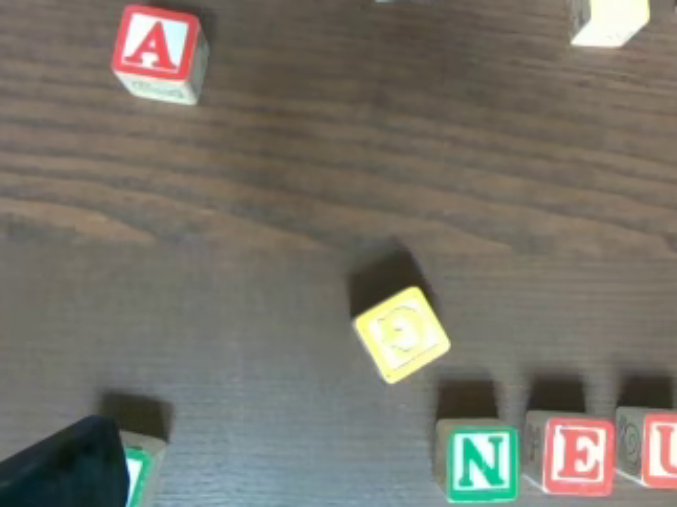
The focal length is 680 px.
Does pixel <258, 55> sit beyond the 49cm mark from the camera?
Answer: no
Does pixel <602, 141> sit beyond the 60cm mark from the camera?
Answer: no
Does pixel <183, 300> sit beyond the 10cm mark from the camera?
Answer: yes
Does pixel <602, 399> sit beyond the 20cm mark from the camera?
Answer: yes
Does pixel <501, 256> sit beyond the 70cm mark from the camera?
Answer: no
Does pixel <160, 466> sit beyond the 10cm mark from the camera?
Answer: yes
